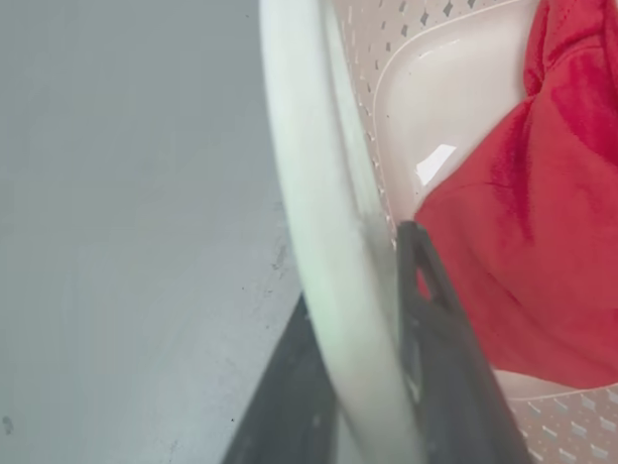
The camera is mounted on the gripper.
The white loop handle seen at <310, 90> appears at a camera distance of 7.1 centimetres.
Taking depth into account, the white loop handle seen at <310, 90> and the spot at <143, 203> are 19.6 centimetres apart.
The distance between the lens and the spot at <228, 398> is 24.3 centimetres.
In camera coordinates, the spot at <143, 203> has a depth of 25.1 centimetres.
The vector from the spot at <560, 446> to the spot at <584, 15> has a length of 16.9 centimetres.
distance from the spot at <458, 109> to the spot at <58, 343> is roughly 22.0 centimetres
